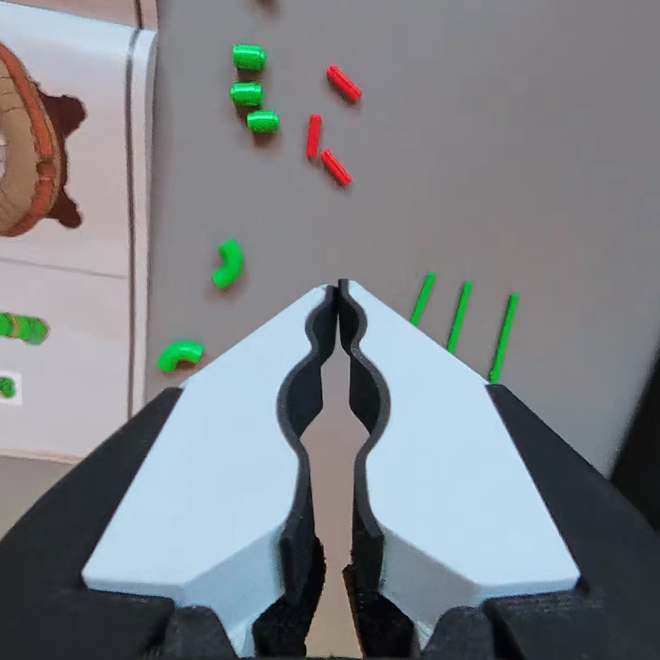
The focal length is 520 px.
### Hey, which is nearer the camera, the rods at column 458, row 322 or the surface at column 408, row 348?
The surface at column 408, row 348.

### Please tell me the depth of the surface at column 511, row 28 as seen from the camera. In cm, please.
19.7 centimetres.

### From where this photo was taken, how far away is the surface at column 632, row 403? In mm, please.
256 millimetres.

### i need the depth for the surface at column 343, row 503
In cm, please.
27.5 centimetres.

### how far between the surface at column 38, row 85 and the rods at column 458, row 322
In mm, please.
190 millimetres.

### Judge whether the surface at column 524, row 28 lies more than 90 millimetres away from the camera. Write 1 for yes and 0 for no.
1

